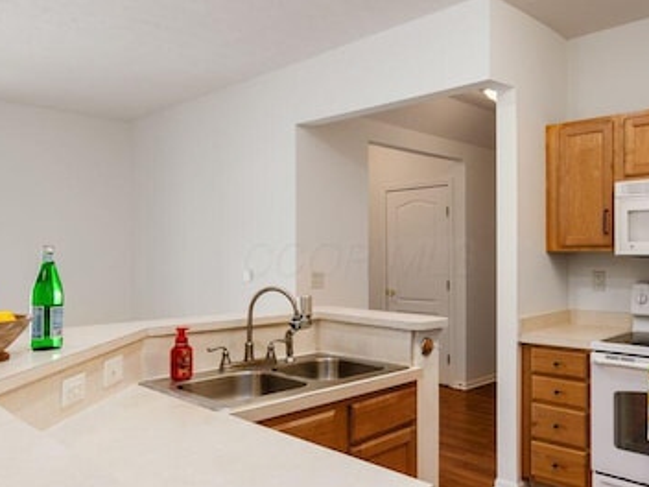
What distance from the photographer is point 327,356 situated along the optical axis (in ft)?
8.54

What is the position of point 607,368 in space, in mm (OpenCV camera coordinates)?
(1365, 600, 2710)

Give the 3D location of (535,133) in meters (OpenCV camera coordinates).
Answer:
(1.21, -0.62, 3.27)

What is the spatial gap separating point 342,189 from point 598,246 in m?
1.85

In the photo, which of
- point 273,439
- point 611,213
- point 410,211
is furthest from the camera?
point 410,211

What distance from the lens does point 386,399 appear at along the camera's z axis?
219cm

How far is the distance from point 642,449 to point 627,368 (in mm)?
377

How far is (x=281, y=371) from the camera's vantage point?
8.10ft

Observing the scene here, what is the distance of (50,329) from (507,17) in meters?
2.65

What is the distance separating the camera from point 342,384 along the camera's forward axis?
6.78ft

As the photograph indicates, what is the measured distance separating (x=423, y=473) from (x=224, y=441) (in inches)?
49.3

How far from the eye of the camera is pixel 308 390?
78.1 inches

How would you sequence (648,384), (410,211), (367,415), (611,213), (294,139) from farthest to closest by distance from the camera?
(410,211)
(294,139)
(611,213)
(648,384)
(367,415)

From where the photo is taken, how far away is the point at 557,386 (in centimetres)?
296

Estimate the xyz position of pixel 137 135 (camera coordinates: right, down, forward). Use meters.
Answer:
(-1.78, -1.03, 5.73)

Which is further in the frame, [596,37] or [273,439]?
[596,37]

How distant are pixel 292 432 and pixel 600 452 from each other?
5.66 feet

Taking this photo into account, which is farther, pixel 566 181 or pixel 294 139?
pixel 294 139

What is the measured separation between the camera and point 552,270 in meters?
3.42

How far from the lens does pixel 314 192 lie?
4.08 meters

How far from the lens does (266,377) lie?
236 cm

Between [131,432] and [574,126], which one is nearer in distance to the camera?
[131,432]

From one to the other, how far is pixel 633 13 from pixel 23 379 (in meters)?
3.44
